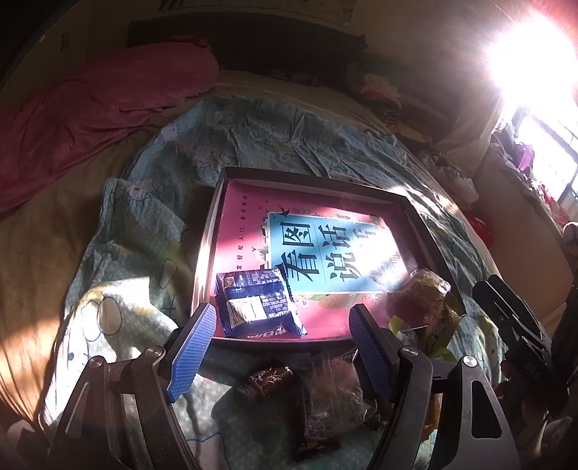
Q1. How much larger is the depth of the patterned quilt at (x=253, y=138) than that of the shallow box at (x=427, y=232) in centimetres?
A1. 13 cm

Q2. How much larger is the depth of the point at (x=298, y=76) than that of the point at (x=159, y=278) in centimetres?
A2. 113 cm

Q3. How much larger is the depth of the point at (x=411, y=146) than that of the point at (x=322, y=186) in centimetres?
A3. 105 cm

